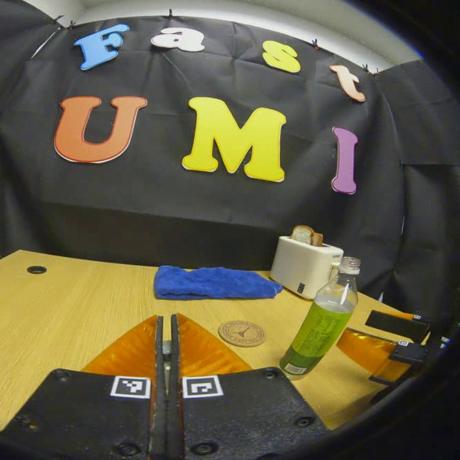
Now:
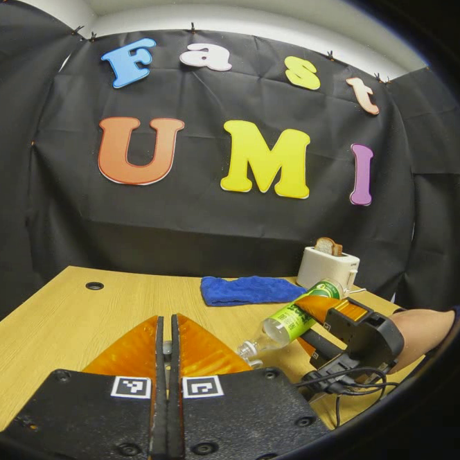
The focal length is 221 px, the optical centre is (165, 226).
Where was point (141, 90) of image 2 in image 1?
[108, 71]
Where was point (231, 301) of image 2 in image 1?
[186, 293]
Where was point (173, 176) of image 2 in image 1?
[130, 154]
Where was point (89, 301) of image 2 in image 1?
[28, 285]
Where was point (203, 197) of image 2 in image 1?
[162, 177]
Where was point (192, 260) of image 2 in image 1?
[150, 247]
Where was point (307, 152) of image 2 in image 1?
[283, 133]
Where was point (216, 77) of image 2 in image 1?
[186, 57]
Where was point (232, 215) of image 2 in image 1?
[194, 197]
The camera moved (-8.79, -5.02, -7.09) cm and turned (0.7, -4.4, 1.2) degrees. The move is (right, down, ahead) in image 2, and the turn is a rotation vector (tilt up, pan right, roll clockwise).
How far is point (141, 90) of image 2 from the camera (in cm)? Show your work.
Match in image 1: (108, 71)
Lens distortion: too large to triangulate
Estimated depth ≈ 71.6 cm
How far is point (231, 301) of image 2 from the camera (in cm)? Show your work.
Match in image 1: (186, 293)
Lens distortion: too large to triangulate
Estimated depth ≈ 52.9 cm
